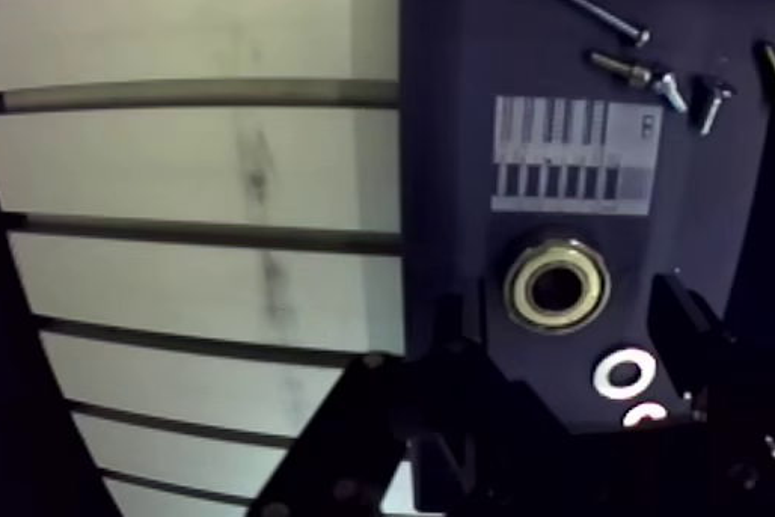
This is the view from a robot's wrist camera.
The physical length of the barcode label @ [576, 145] comes to roughly 2.0 inches.
The barcode label @ [576, 145] appears at a camera distance of 6.6 inches.
